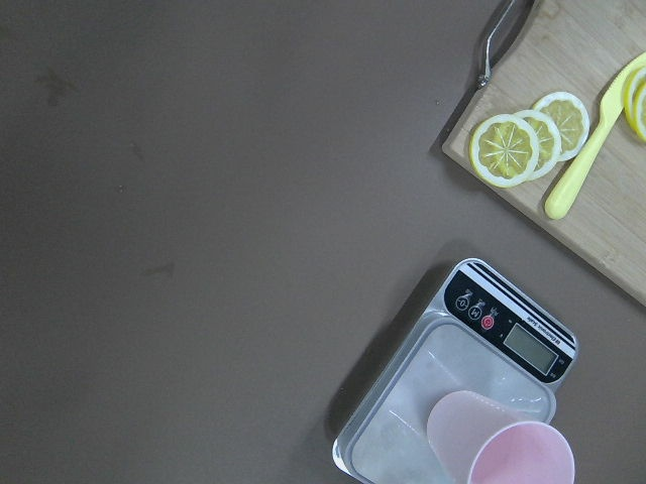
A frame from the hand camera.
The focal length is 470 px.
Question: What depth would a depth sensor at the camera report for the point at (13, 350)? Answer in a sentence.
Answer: The point at (13, 350) sits 13.3 in from the camera.

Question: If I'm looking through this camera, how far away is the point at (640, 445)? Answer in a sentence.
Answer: The distance from the camera to the point at (640, 445) comes out to 18.3 in.

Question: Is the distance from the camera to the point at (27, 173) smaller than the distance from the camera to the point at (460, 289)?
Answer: Yes.

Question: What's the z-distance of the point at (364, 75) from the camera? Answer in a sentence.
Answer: The point at (364, 75) has a depth from the camera of 14.8 in.

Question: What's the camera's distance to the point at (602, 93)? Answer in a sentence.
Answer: The point at (602, 93) appears at a camera distance of 15.9 in.

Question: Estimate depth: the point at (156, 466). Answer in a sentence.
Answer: The depth of the point at (156, 466) is 14.4 in.

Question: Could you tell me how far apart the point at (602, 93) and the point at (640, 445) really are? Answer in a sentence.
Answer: The straight-line distance between the point at (602, 93) and the point at (640, 445) is 13.6 in.

